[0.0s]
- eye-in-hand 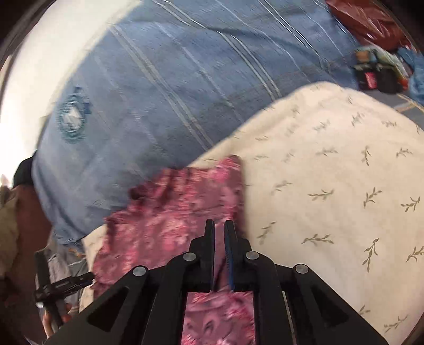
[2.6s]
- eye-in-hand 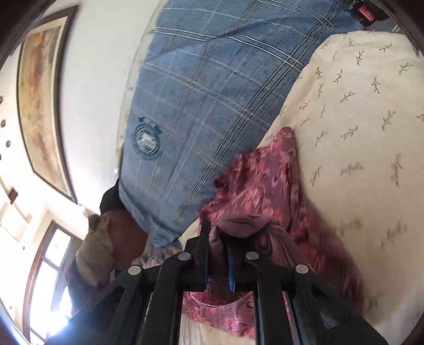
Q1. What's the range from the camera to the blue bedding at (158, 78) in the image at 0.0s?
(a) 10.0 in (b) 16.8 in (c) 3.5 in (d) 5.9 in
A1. a

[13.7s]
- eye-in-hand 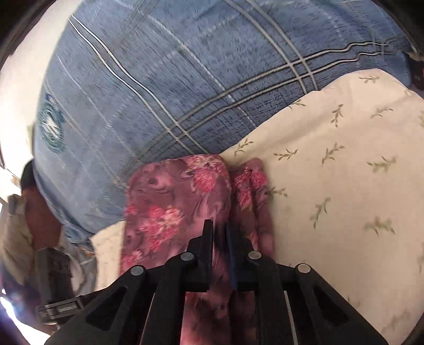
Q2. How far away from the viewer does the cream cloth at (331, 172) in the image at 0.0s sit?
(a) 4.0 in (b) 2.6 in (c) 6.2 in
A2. c

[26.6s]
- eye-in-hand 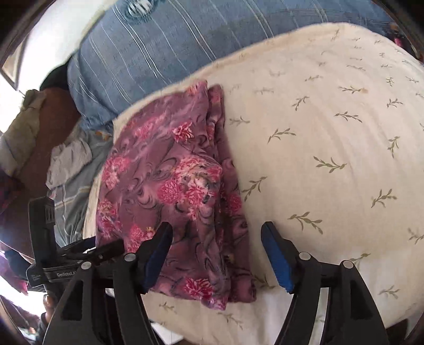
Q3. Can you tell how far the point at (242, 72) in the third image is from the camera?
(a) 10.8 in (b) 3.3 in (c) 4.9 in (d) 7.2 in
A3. c

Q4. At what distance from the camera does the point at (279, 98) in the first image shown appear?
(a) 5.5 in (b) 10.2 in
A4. b

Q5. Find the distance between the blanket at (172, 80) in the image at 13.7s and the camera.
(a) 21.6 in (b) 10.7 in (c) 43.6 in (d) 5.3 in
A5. d

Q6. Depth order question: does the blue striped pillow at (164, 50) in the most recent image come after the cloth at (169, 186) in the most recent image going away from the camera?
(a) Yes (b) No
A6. a

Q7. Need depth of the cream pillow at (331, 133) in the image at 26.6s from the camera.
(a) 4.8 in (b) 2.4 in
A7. a

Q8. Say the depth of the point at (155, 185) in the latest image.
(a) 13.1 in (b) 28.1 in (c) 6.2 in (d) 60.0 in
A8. c

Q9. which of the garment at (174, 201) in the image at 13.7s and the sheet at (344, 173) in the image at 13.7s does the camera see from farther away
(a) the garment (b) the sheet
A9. a

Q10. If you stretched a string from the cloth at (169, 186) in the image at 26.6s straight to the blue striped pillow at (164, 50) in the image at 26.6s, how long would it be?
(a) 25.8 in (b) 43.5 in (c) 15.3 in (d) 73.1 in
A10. c

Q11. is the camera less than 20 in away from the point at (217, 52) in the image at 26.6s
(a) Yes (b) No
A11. a

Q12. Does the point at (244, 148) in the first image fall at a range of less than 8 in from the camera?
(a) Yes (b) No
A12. b

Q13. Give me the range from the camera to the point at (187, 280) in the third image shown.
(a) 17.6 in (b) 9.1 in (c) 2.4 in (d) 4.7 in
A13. c

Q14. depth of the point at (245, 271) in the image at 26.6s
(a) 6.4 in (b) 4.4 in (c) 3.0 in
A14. b

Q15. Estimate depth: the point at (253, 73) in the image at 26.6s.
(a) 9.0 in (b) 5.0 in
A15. a

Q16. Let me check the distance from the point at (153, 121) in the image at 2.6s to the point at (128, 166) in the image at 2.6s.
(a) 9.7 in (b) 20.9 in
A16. a

